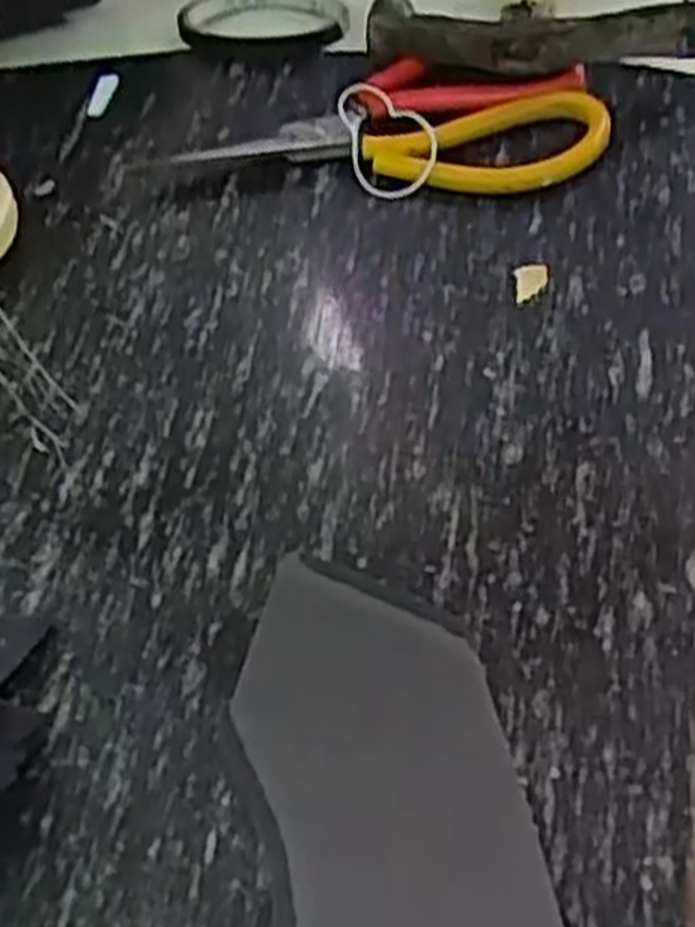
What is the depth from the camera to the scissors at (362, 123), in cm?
47.4
